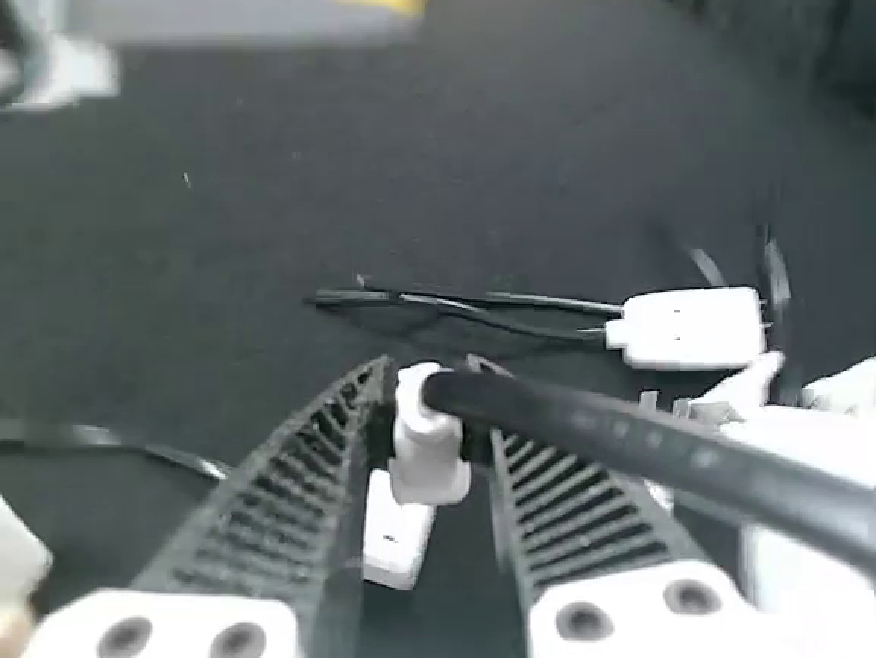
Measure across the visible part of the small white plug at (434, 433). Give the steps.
True size ≈ 1.2 cm
Opposite edges: (391, 441), (462, 429)
Size in pixels = √((462 - 391)² + (441 - 429)²) = 72 px
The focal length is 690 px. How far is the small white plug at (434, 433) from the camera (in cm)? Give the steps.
Distance from the camera = focal length × true size / size in pixels = 690 × 1.2 / 72 = 11.5 cm
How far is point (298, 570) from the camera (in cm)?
8.3
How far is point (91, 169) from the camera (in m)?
0.35
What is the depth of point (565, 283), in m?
0.32
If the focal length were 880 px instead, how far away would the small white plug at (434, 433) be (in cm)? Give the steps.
Distance from the camera = focal length × true size / size in pixels = 880 × 1.2 / 72 = 14.7 cm
